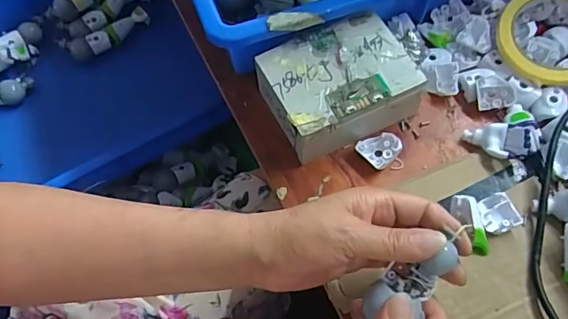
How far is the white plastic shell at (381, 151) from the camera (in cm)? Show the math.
Edge pixels: (366, 161), (394, 133)
Physical size ≈ 3.5 cm
Size in pixels = √((394 - 366)² + (161 - 133)²) = 40 px
Focal length ≈ 480 px
Depth = focal length × physical size / size in pixels = 480 × 3.5 / 40 = 42.0 cm
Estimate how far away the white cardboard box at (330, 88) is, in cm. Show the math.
Edge pixels: (272, 113), (407, 52)
Physical size ≈ 13.3 cm
Size in pixels = √((407 - 272)² + (113 - 52)²) = 148 px
Depth = focal length × physical size / size in pixels = 480 × 13.3 / 148 = 43.1 cm
